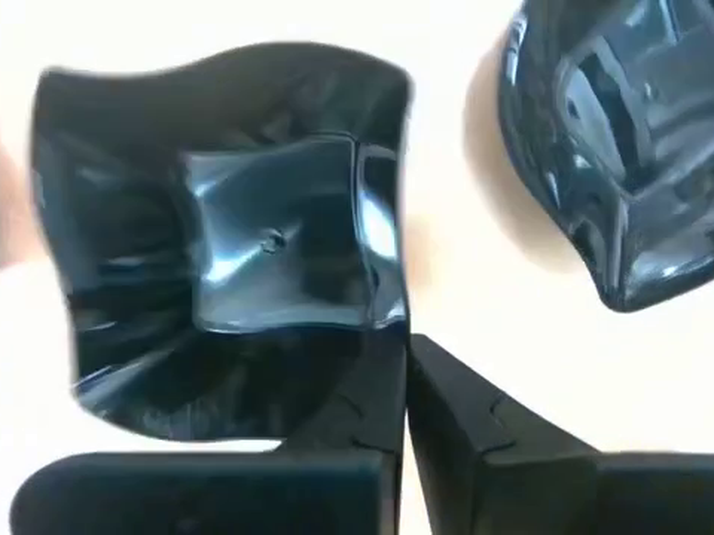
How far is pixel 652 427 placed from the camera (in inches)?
6.17

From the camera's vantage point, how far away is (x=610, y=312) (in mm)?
150

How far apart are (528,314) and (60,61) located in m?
0.165

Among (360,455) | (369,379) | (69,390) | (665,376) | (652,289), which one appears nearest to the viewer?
(360,455)

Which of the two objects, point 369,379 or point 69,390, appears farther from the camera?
point 69,390

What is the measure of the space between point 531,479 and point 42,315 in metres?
0.176

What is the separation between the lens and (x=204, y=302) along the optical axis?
0.432 feet

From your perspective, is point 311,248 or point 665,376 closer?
point 311,248

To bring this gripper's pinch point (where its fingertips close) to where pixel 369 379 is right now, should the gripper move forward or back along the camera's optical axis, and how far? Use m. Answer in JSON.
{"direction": "back", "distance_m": 0.029}

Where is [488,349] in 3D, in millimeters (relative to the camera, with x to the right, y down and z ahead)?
(43, 27, 156)

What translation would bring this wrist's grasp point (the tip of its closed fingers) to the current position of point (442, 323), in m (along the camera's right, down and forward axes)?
(0.016, -0.001, 0.046)

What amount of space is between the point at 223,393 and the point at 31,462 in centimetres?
10.5

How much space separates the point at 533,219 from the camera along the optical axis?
0.145m

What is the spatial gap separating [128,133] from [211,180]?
2.6cm

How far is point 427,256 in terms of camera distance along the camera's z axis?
0.151 metres

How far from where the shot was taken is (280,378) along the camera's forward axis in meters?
0.134

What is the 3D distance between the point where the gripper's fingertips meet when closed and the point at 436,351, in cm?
1.5

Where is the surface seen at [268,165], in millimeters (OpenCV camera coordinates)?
(-23, -26, 124)

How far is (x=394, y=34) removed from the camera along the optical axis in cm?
13.7

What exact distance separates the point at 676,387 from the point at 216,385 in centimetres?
14.3

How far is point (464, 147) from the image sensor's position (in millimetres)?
142

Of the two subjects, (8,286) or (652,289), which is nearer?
(652,289)

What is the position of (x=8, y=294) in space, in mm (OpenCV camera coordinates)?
(-121, 10, 167)

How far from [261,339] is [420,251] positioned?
0.055 meters

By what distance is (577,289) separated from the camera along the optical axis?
14.9cm

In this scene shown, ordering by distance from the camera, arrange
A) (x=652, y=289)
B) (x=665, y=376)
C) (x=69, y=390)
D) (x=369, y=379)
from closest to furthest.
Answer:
1. (x=369, y=379)
2. (x=652, y=289)
3. (x=665, y=376)
4. (x=69, y=390)

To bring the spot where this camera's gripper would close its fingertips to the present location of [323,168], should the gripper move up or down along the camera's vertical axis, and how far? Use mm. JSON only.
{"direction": "up", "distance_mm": 44}
